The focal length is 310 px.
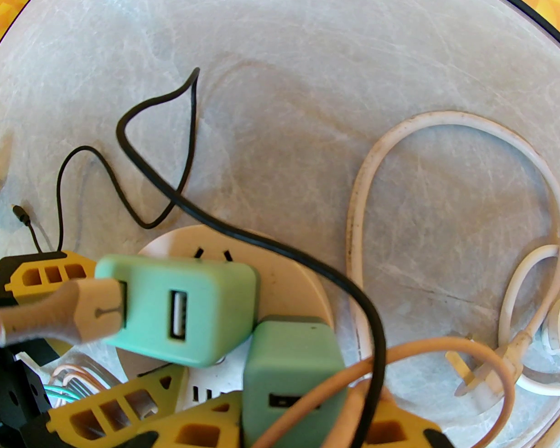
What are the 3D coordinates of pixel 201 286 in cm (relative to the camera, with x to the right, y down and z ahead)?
(-1.8, 1.4, 6.9)

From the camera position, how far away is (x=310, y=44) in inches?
5.74

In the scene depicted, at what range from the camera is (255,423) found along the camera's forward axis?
6.2 centimetres

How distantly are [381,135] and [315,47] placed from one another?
62 mm

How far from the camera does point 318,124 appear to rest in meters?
0.14

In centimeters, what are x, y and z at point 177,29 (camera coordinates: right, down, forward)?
(-6.6, -12.7, 15.8)

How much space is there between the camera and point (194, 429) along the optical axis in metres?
0.06

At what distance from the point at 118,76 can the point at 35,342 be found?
0.17 metres

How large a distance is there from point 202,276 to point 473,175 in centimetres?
13.7

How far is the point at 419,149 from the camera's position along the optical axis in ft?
0.45

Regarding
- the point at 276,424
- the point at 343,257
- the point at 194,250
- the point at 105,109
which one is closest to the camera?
the point at 276,424

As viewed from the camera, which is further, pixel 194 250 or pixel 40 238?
pixel 40 238

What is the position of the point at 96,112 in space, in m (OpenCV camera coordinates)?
(-0.120, -0.075, 0.161)

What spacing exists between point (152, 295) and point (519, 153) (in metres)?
0.19

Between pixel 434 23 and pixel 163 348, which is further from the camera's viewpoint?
pixel 434 23

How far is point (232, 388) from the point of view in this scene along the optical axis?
10.9 centimetres

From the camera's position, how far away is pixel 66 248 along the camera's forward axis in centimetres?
15.9

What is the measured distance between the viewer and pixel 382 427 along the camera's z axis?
0.06 m

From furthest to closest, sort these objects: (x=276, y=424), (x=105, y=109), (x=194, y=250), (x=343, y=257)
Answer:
1. (x=105, y=109)
2. (x=343, y=257)
3. (x=194, y=250)
4. (x=276, y=424)

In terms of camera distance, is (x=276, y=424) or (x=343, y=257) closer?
(x=276, y=424)

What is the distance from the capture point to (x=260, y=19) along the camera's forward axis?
151 mm

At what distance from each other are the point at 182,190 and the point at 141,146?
1.55 inches

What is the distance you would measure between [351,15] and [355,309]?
0.16 metres
